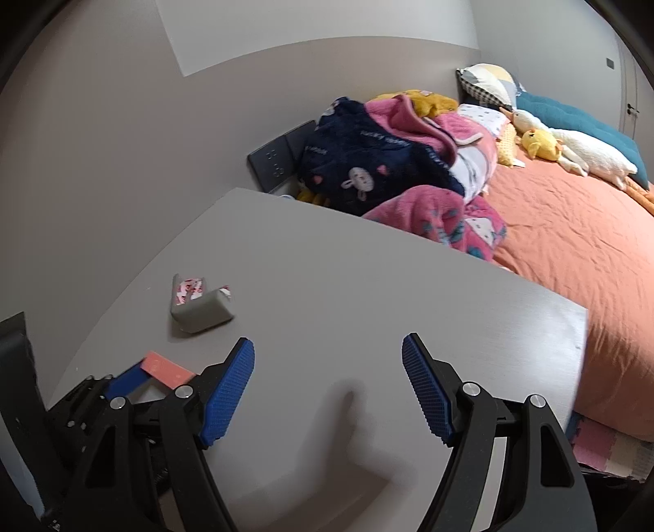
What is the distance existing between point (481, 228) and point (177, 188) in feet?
1.793

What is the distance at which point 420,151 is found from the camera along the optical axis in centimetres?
32.3

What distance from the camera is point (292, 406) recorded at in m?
0.148

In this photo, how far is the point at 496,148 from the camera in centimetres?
59.4

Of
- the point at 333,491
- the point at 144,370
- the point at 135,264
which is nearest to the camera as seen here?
the point at 333,491

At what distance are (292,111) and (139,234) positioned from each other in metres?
0.350

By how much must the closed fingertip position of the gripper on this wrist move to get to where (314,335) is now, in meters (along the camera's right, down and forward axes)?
(-0.011, 0.007, 0.051)

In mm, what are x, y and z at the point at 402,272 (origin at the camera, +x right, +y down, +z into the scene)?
(60, -3, 197)

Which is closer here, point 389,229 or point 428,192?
point 389,229

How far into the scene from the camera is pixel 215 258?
0.274m

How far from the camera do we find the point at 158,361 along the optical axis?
0.521 ft

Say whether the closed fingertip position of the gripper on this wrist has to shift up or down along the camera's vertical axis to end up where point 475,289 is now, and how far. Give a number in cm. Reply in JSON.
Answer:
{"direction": "up", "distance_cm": 2.6}

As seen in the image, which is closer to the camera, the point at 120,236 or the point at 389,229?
the point at 389,229

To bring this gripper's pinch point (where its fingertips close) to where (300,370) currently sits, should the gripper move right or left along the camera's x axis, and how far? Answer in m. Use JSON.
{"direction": "left", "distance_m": 0.021}

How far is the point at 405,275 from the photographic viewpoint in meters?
0.194

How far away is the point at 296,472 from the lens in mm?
118

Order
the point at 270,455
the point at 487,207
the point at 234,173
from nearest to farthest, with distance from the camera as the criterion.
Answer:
1. the point at 270,455
2. the point at 234,173
3. the point at 487,207

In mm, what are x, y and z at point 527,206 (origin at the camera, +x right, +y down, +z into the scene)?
(621, -216, 576)

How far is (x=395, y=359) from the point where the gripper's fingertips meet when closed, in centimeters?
5.2

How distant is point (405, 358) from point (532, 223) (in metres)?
0.708

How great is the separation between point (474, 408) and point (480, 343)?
0.320 ft

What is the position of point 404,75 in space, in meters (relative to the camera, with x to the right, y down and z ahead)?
(0.250, -0.664, 0.606)

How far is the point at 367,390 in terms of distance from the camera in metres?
0.145

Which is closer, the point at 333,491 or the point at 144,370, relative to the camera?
the point at 333,491

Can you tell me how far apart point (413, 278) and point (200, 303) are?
17.2 cm

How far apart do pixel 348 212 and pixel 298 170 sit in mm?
148

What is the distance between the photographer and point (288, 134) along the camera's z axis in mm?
416
